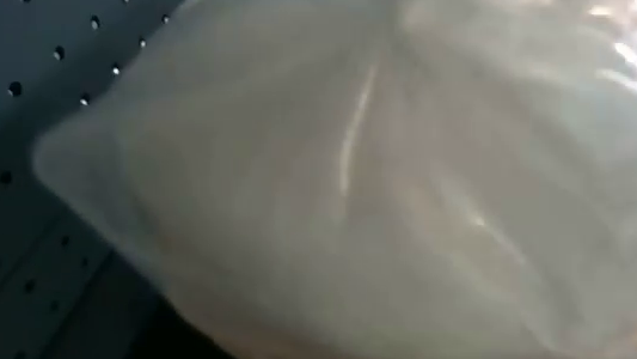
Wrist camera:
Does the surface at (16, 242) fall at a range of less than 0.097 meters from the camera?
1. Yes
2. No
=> 2.
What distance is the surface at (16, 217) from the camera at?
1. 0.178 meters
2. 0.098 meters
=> 1.
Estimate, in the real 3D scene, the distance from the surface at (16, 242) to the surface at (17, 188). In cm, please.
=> 2.5 centimeters
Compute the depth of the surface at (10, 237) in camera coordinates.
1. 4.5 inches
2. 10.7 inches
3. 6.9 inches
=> 3.
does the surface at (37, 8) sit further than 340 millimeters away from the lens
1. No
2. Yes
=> 1.
